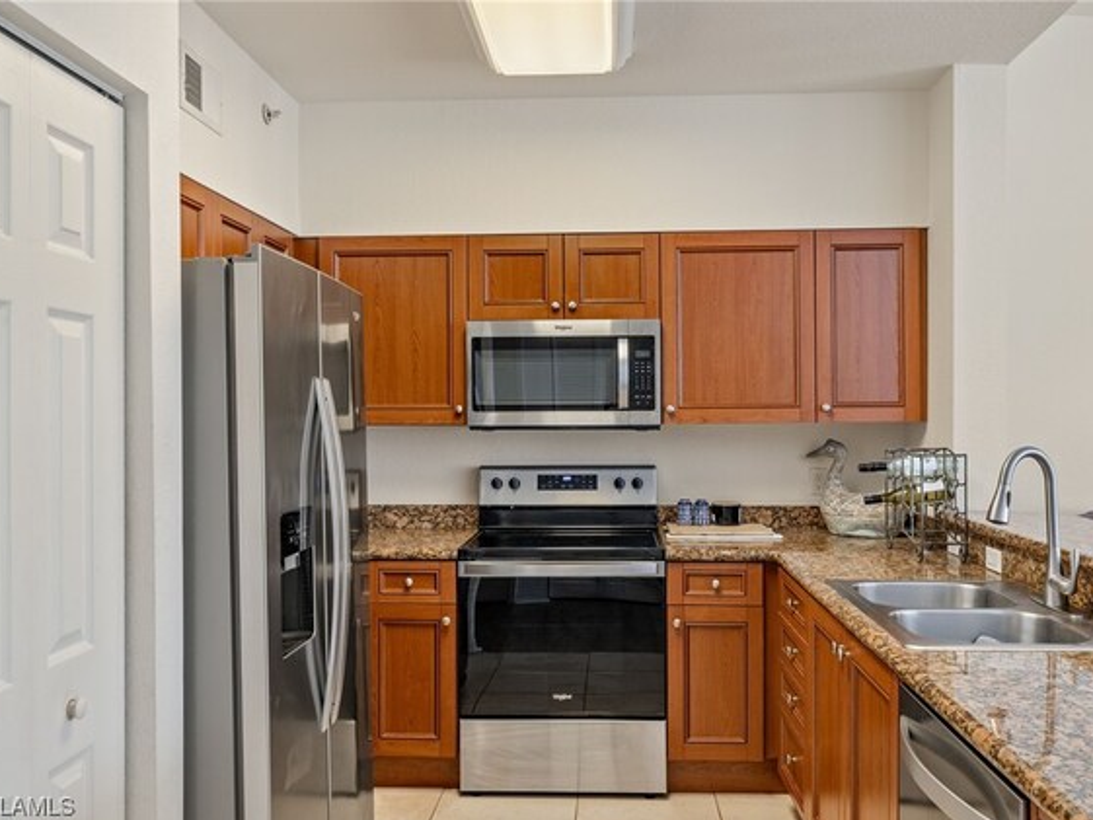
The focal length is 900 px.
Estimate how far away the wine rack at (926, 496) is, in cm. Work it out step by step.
Opposite edges: (921, 447), (921, 557)
Real span ≈ 37.5 cm
Span in the image = 557 − 447 = 110 px
Distance from the camera = focal length × real span / span in the image = 900 × 37.5 / 110 = 306.8 cm
